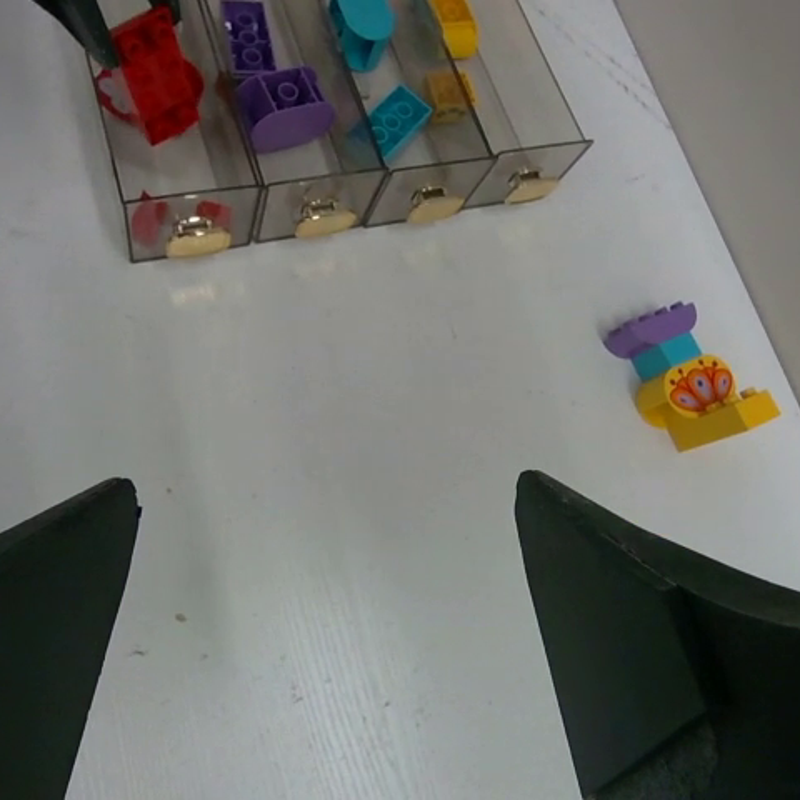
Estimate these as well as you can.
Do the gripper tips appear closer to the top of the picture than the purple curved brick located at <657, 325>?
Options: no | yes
no
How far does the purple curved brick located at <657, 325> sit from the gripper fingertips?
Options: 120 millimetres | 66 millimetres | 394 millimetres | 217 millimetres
394 millimetres
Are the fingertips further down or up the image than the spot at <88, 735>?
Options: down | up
up
